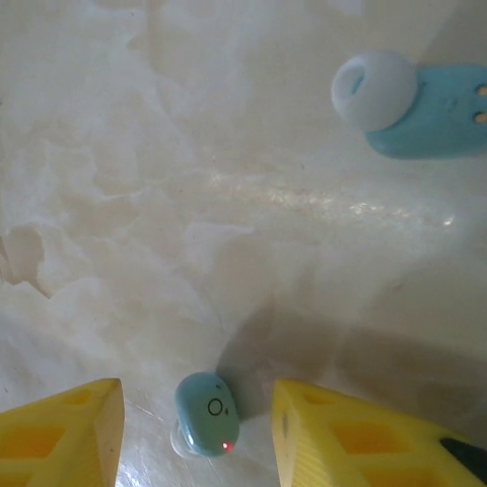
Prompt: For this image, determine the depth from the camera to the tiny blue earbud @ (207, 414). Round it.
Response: Approximately 10cm.

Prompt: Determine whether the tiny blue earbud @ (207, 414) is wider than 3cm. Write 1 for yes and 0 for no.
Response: 0

